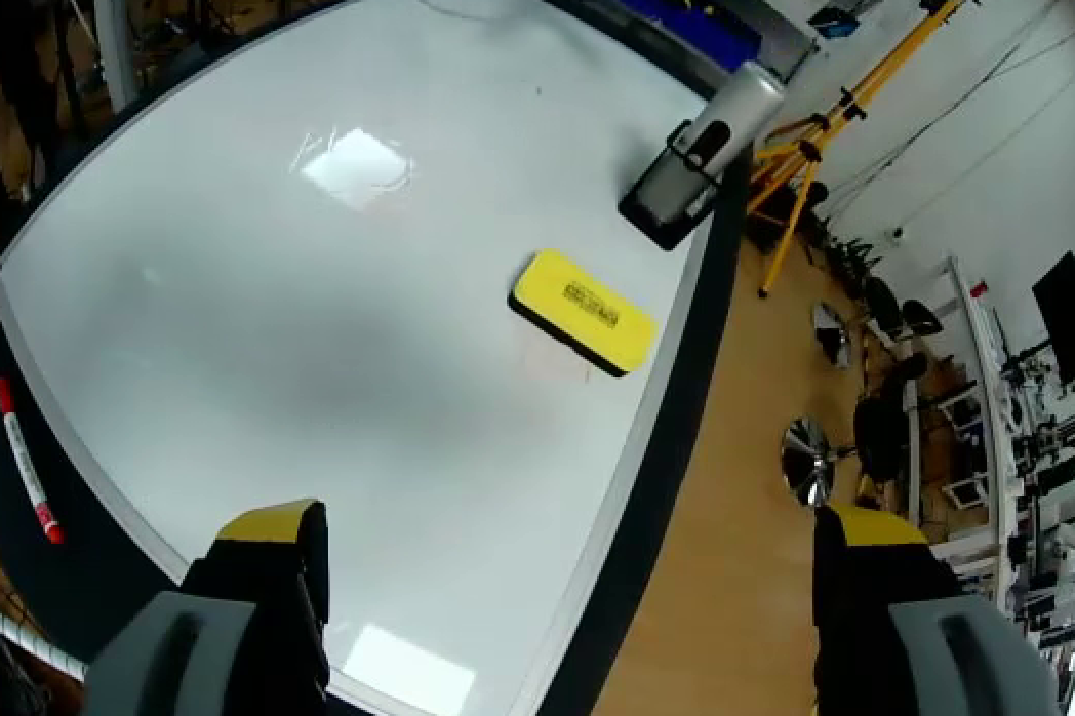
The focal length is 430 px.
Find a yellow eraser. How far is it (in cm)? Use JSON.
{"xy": [581, 312], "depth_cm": 31.6}
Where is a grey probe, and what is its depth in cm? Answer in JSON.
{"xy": [725, 120], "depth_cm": 31.9}
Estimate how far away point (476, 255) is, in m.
0.329
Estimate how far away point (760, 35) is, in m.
1.686
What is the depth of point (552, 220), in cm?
37.9
